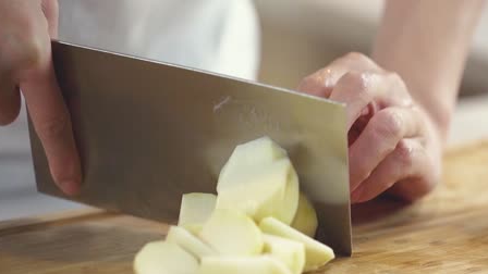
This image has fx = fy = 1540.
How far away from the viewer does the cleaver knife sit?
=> 842 millimeters
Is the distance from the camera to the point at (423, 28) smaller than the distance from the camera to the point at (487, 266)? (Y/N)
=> N
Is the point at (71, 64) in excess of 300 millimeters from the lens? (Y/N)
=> Y
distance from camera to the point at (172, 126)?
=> 843 millimeters
